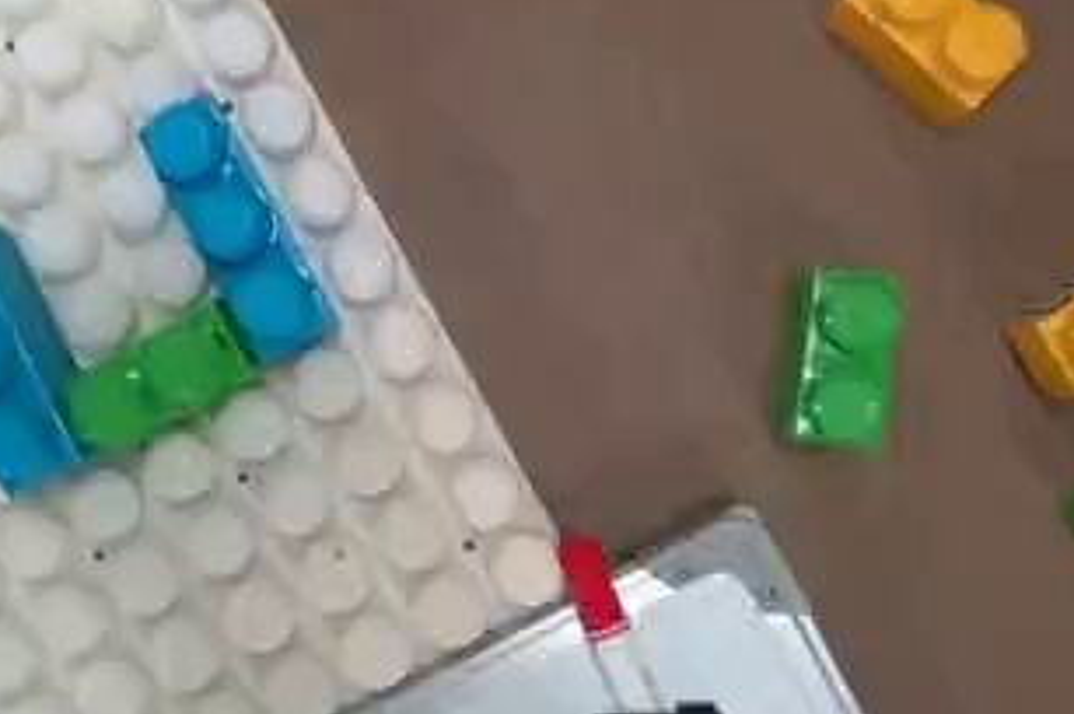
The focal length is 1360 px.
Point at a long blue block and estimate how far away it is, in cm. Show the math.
Pixel: (218, 190)
Endpoints: (172, 105), (303, 352)
Size in pixels = sqrt((303 - 172)^2 + (352 - 105)^2) = 280 px
Physical size: about 9.5 cm
Distance = focal length * physical size / size in pixels = 1360 * 9.5 / 280 = 46.1 cm
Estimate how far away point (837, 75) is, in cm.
52.3
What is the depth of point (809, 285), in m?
0.492
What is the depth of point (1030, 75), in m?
0.518
